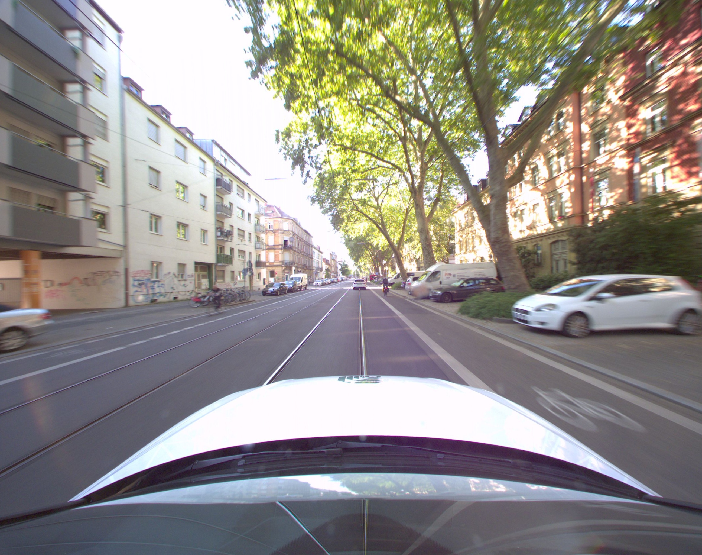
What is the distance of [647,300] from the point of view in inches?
249

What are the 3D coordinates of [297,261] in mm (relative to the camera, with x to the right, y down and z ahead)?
(-14628, -3467, 65646)

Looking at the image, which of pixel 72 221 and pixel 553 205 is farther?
pixel 553 205

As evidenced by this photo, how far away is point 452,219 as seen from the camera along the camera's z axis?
57.3 meters

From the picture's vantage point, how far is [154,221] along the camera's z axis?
1995 cm

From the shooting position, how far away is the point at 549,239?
22.3 metres

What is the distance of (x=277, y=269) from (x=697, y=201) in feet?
184

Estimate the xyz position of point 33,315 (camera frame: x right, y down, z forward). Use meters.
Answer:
(-8.95, 1.08, 7.28)

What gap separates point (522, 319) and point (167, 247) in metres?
23.8

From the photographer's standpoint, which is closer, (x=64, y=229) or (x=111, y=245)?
(x=64, y=229)

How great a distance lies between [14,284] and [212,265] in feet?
41.5

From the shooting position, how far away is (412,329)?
302 inches

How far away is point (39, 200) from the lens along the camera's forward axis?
12655 millimetres

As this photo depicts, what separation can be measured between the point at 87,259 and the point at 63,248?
3.82 m

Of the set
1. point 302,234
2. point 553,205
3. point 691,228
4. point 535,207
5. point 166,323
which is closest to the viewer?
point 166,323

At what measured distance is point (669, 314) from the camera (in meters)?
6.26

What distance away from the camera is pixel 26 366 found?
17.8 ft

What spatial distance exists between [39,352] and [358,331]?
8301 millimetres

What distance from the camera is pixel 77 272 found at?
661 inches

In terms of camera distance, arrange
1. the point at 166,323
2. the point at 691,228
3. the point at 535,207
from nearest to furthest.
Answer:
1. the point at 166,323
2. the point at 691,228
3. the point at 535,207

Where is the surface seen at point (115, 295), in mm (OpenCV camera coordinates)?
(-15306, 1205, 16707)

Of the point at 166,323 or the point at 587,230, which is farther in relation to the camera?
the point at 587,230

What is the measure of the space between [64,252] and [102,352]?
470 inches
